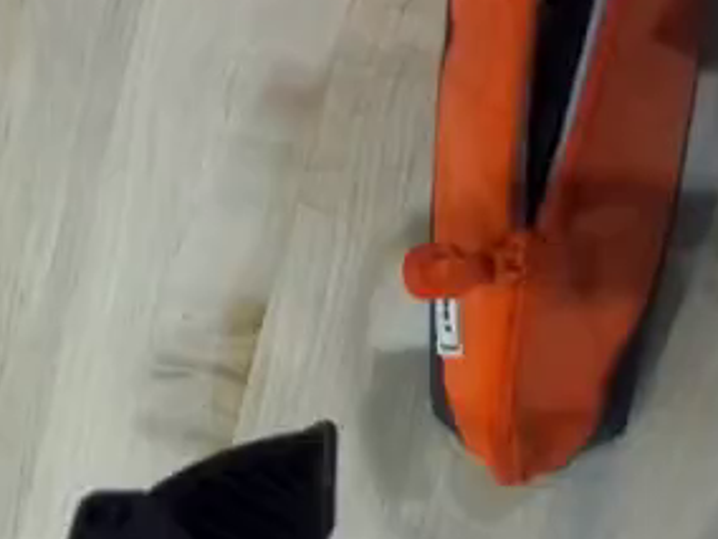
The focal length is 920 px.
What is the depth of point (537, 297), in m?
0.277
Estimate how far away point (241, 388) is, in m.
0.405
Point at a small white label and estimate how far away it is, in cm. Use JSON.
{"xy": [448, 342], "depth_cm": 32.4}
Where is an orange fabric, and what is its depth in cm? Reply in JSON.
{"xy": [549, 282], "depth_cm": 27.8}
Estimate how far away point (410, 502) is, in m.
0.390
